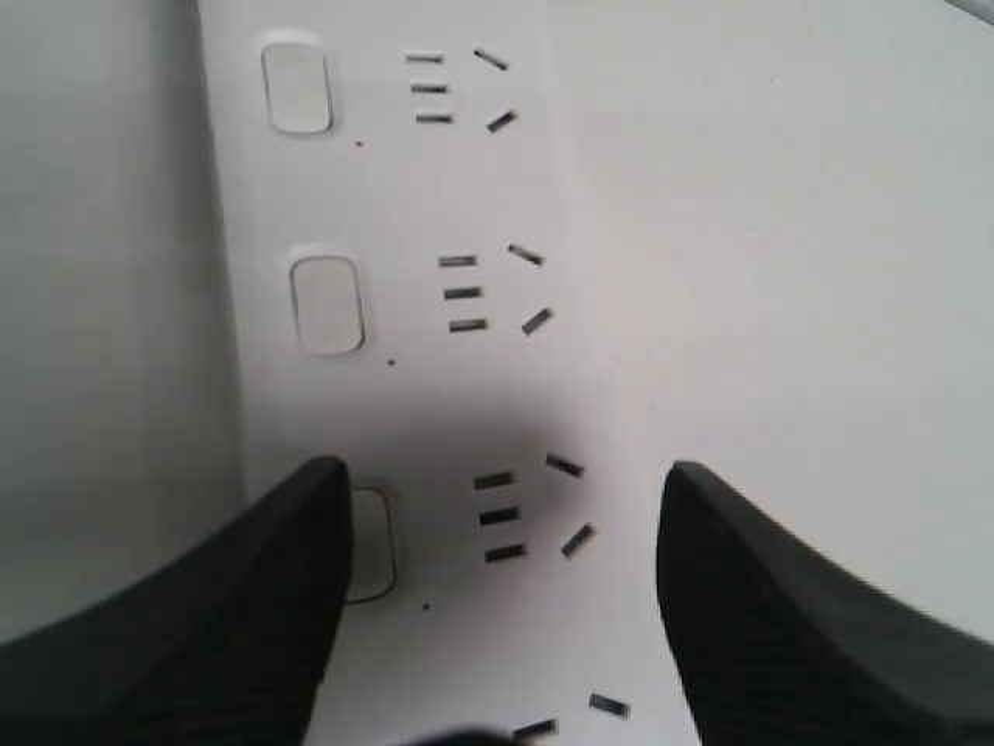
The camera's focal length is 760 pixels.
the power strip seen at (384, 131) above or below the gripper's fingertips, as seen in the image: above
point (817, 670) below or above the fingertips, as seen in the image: below
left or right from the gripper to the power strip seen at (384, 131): left
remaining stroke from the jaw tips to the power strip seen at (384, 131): 2 in
